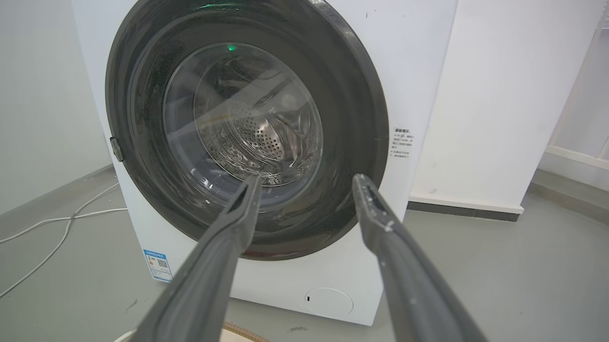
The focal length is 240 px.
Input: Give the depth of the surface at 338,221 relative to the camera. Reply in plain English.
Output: From the viewpoint of this photo, the surface at 338,221 is 40.7 centimetres away.
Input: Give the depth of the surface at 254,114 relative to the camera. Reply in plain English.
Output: From the viewpoint of this photo, the surface at 254,114 is 43.9 centimetres away.
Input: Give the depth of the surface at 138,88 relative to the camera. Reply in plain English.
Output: From the viewpoint of this photo, the surface at 138,88 is 40.0 centimetres away.
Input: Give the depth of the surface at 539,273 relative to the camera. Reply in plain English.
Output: From the viewpoint of this photo, the surface at 539,273 is 73.7 centimetres away.
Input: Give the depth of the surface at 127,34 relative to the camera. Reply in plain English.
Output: From the viewpoint of this photo, the surface at 127,34 is 35.7 centimetres away.
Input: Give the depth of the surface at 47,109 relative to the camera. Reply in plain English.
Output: From the viewpoint of this photo, the surface at 47,109 is 90.3 centimetres away.
